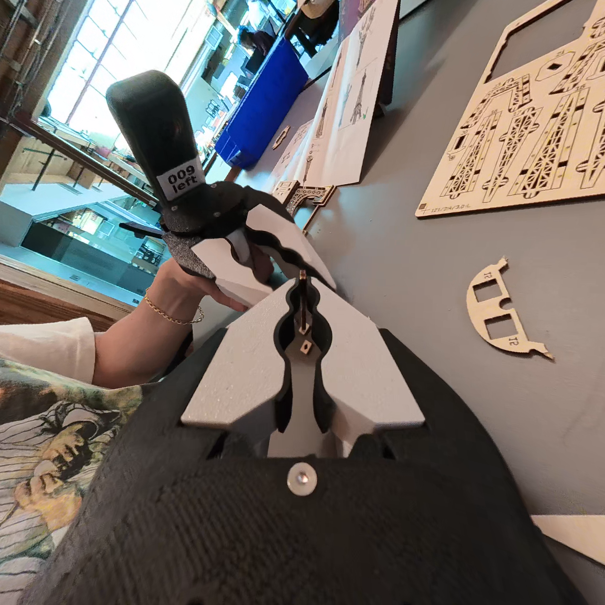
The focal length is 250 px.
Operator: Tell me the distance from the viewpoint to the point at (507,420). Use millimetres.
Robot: About 94 mm
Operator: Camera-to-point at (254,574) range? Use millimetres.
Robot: About 39 mm
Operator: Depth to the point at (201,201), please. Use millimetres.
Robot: About 218 mm
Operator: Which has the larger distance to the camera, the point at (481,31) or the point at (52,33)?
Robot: The point at (52,33)
